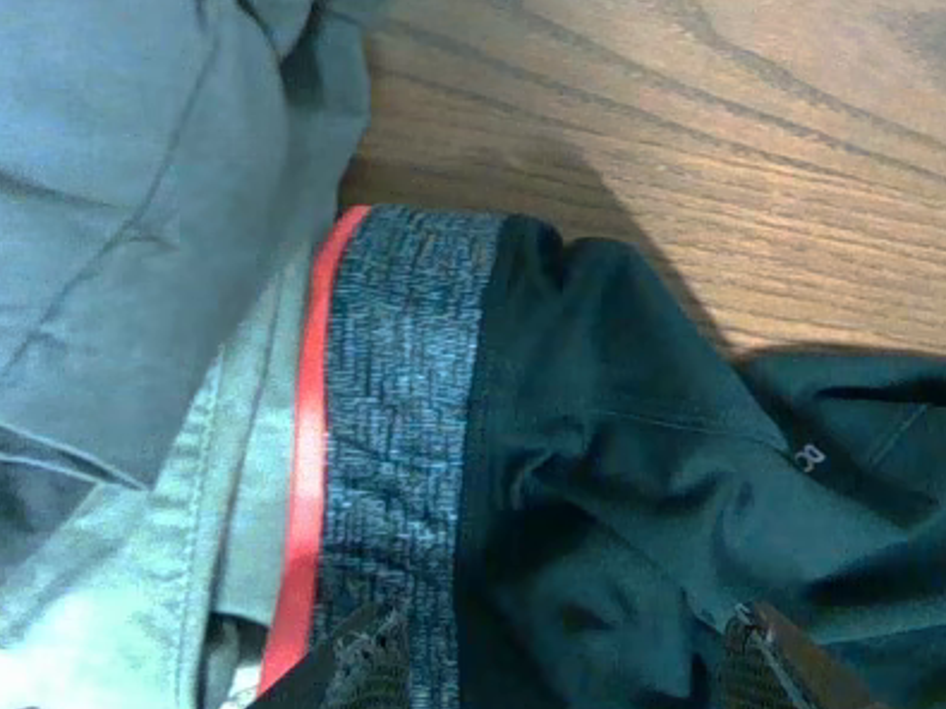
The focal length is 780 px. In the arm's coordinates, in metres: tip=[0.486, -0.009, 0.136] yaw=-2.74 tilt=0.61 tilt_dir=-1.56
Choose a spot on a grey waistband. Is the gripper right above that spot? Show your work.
Grey waistband: pixel (415, 262)
Spot straight below the gripper: (449, 534)
Error right in the picture ≈ -0.011 m
Error up in the picture ≈ 0.071 m
Picture right, in the arm's axes = (cos(yaw), sin(yaw)) = (cos(-2.74), sin(-2.74)) = (-0.920, -0.391)
Picture up, in the arm's axes = (-sin(yaw), cos(yaw)) = (0.391, -0.920)
Move = error right × picture right + error up × picture up = -0.011 × (-0.920, -0.391) + 0.071 × (0.391, -0.920) = (0.038, -0.061) m
Goal = tip + move = (0.486, -0.009) + (0.038, -0.061) = (0.524, -0.070) m
Length of the move = √(0.038² + (-0.061)²) = 0.072 m
Lined up (within 0.02 m)? 0.072 ≥ 0.02, so no
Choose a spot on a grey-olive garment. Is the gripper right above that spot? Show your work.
Grey-olive garment: pixel (80, 99)
Spot straight below the gripper: (449, 534)
Error right in the picture ≈ -0.080 m
Error up in the picture ≈ 0.090 m
Picture right, in the arm's axes = (cos(yaw), sin(yaw)) = (cos(-2.74), sin(-2.74)) = (-0.920, -0.391)
Picture up, in the arm's axes = (-sin(yaw), cos(yaw)) = (0.391, -0.920)
Move = error right × picture right + error up × picture up = -0.080 × (-0.920, -0.391) + 0.090 × (0.391, -0.920) = (0.109, -0.052) m
Goal = tip + move = (0.486, -0.009) + (0.109, -0.052) = (0.595, -0.061) m
Length of the move = √(0.109² + (-0.052)²) = 0.121 m
Lined up (within 0.02 m)? 0.121 ≥ 0.02, so no
